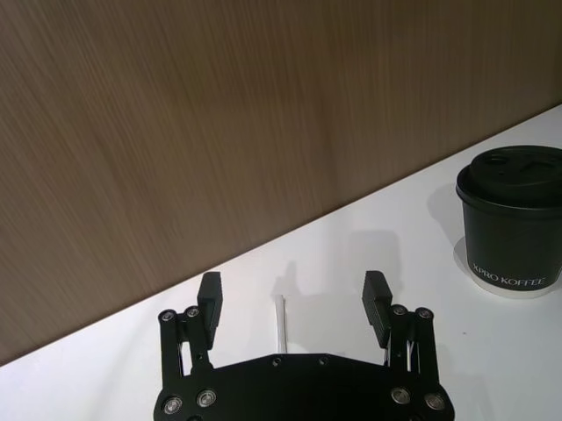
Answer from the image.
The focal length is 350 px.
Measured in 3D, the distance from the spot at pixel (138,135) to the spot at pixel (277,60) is 16.0 cm.
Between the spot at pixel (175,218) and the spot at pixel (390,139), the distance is 29.8 cm.
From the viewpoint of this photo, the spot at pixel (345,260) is 36.9 cm away.
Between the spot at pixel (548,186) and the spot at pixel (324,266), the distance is 20.7 cm.
